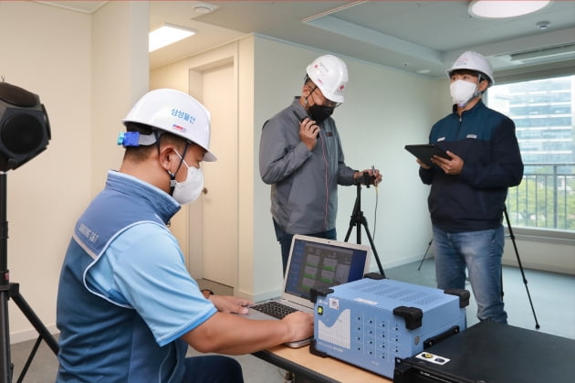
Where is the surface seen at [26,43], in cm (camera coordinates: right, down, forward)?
(-185, -104, 307)

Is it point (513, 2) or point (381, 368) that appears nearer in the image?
point (381, 368)

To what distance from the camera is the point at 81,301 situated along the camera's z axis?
3.48 feet

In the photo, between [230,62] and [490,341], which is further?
[230,62]

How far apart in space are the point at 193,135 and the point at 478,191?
1595 mm

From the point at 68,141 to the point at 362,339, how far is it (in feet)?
9.63

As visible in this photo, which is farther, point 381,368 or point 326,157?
point 326,157

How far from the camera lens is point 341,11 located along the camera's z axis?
381cm

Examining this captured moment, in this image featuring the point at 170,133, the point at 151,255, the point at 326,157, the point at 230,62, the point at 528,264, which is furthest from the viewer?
the point at 528,264

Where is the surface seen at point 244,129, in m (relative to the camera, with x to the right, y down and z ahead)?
(-0.42, -0.60, 4.21)

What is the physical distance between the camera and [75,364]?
1096 millimetres

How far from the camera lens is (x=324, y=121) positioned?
7.57 ft

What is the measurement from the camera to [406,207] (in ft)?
19.2

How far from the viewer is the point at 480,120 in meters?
2.26

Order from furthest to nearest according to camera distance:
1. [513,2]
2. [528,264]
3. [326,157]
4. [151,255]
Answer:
[528,264], [513,2], [326,157], [151,255]

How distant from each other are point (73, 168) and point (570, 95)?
5.57 metres

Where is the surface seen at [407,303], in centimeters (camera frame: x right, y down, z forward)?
(31, 29, 112)

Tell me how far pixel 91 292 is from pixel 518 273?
5344 millimetres

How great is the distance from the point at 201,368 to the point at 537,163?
216 inches

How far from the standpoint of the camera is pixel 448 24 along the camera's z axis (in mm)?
4227

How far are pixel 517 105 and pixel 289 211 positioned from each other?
4.84 meters

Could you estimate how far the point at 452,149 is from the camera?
2.28m

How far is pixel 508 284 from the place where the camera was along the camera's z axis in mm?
4750
